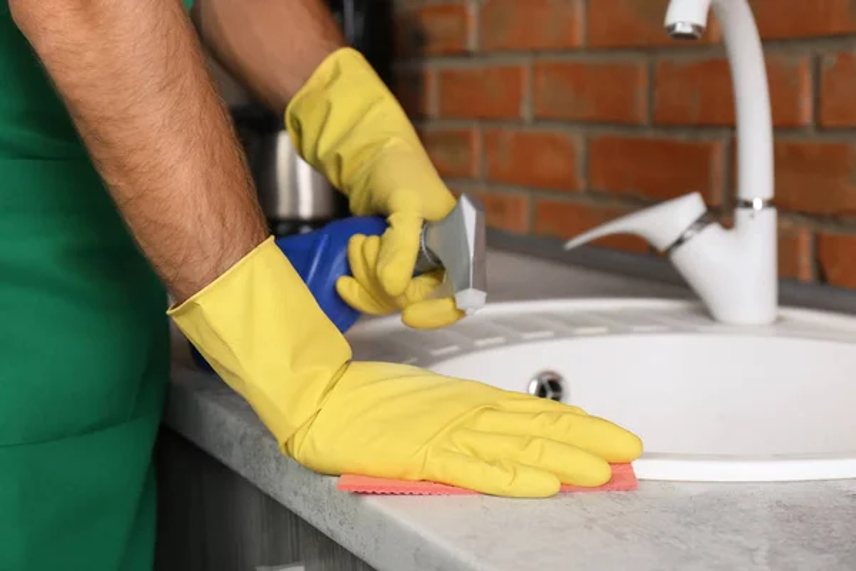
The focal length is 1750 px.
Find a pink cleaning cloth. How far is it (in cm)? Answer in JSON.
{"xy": [428, 487], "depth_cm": 96.2}
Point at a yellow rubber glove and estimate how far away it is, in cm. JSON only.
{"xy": [383, 397], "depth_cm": 103.5}
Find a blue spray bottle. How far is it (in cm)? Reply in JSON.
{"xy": [434, 254], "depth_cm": 115.8}
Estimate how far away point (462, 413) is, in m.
1.01
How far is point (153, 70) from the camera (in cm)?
99.6
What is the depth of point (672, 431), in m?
1.27
